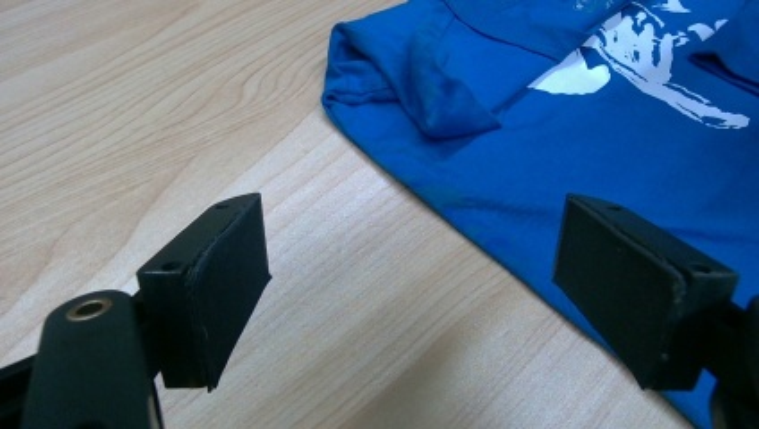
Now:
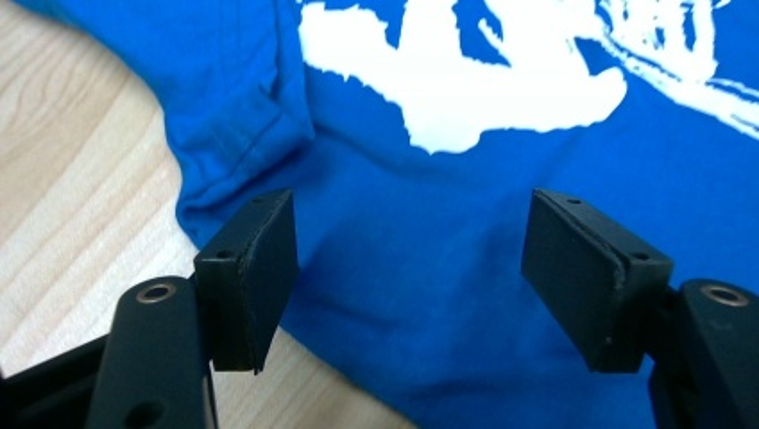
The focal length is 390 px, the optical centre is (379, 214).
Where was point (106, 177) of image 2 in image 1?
[316, 145]
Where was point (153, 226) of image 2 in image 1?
[345, 183]
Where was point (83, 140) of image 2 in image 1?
[301, 118]
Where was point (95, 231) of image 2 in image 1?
[306, 178]
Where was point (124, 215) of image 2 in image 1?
[327, 172]
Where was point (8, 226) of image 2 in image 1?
[247, 163]
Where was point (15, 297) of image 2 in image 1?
hidden
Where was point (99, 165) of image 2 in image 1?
[311, 136]
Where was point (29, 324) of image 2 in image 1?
hidden
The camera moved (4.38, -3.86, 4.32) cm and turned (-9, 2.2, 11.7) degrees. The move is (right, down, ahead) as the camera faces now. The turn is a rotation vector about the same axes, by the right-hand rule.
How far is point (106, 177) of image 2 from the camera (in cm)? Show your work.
In image 1: (316, 145)
Lens distortion: small
Without the rotation = (316, 145) rotated by (9, -2.2, -11.7) degrees = (278, 96)
Disparity in x = 278 - 106 = 172 px
Pixels from centre = 278 - 379 = -101 px
Depth = (focal length × move right - pixels from centre × move ahead) / disparity = (390 × 4.38 - (-101) × 4.32) / 172 = (1708.2 - (-436.32)) / 172 = 2144.52 / 172 = 12.5 cm
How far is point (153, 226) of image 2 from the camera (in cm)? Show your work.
In image 1: (345, 183)
Lens distortion: small
Without the rotation = (345, 183) rotated by (9, -2.2, -11.7) degrees = (317, 130)
Disparity in x = 317 - 153 = 164 px
Pixels from centre = 317 - 379 = -62 px
Depth = (focal length × move right - pixels from centre × move ahead) / disparity = (390 × 4.38 - (-62) × 4.32) / 164 = (1708.2 - (-267.84)) / 164 = 1976.04 / 164 = 12.0 cm
